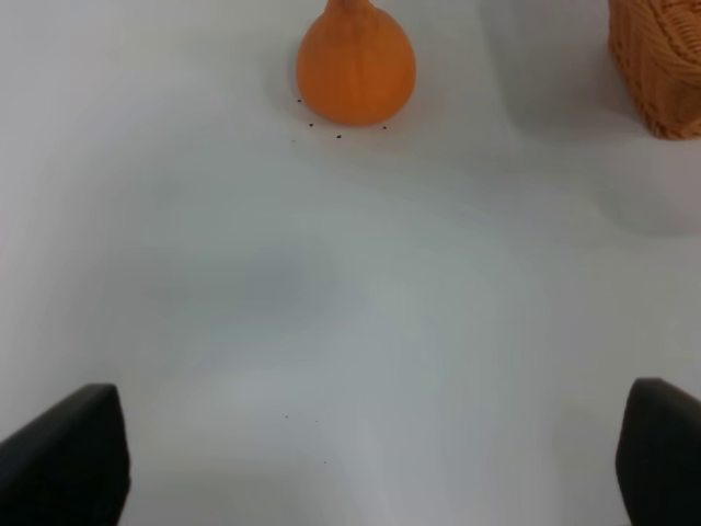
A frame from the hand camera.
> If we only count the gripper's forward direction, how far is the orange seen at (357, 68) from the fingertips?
About 34.9 cm
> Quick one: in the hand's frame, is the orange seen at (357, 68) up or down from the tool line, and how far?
2.4 cm up
